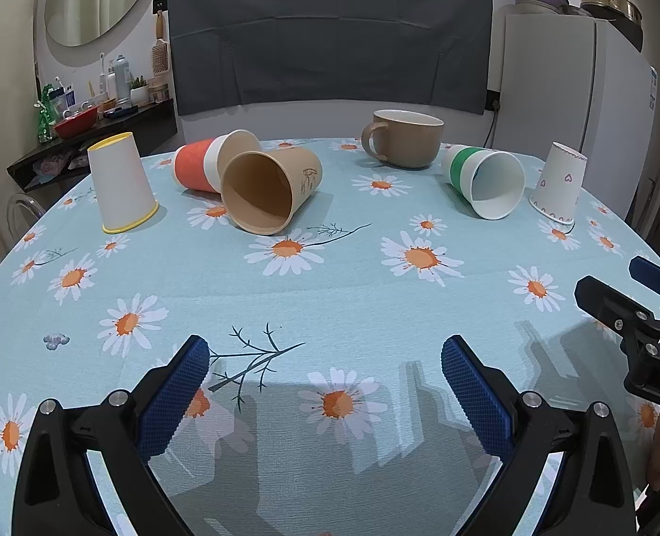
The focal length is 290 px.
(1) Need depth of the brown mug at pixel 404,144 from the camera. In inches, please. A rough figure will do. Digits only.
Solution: 13
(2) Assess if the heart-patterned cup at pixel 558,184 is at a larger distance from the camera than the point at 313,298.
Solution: Yes
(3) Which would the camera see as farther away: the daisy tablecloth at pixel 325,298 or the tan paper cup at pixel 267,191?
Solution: tan paper cup
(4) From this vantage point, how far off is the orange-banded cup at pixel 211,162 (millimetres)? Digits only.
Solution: 242
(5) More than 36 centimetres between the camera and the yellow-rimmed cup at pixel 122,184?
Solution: No
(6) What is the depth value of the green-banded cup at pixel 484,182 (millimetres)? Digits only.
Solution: 294
